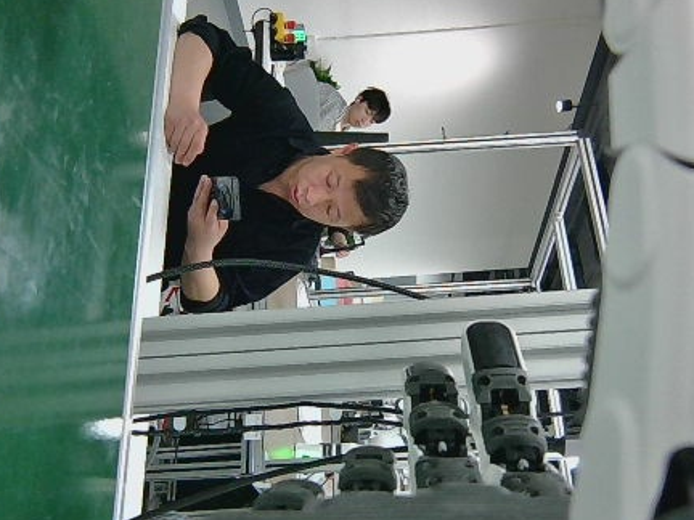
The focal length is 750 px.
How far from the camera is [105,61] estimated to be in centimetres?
32.3

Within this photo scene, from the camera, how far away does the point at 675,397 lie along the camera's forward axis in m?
0.06

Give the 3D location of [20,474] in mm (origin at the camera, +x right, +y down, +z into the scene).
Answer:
(-95, 62, 216)

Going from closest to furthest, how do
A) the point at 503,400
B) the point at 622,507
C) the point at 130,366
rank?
1. the point at 622,507
2. the point at 503,400
3. the point at 130,366

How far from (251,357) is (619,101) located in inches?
16.70

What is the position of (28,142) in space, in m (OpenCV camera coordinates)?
(-0.100, -0.037, 0.237)

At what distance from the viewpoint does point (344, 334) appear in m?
0.48

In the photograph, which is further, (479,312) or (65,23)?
(479,312)

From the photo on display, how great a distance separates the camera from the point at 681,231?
67 mm

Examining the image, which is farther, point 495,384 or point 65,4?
point 65,4

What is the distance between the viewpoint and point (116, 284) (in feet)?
1.03

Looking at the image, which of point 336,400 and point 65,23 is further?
point 336,400

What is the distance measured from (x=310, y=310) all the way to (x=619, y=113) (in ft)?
1.40

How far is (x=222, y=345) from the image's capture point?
488 mm

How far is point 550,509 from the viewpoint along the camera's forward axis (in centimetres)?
8.8

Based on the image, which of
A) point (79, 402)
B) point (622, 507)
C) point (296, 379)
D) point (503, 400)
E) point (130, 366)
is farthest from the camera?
point (296, 379)

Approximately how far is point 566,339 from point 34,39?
35.2 cm

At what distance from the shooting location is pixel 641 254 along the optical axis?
6.9 cm

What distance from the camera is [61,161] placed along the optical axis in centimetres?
26.5

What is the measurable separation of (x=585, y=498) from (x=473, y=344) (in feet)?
0.55

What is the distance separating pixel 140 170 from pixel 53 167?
0.356 feet

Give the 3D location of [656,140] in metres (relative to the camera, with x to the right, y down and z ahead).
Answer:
(0.030, -0.011, 0.071)
